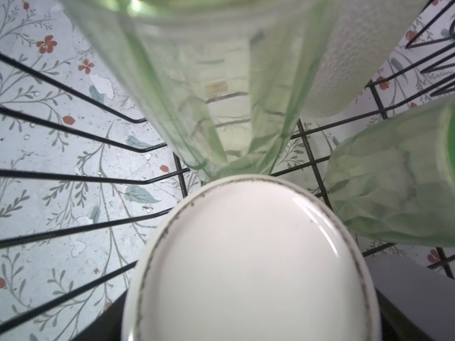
[request] The gripper must shift which way to line up with the frosted tumbler at (427, 178), left or right?
[reply] Right
[request] wrist camera: gripper needs up or down to point at the frosted tumbler at (427, 178)?
[reply] Up
